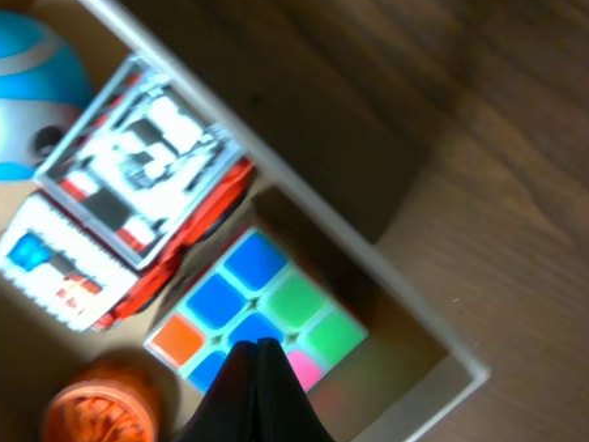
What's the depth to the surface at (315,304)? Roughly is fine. 6 in.
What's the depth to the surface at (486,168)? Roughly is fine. 8 in.
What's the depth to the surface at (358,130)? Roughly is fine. 8 in.
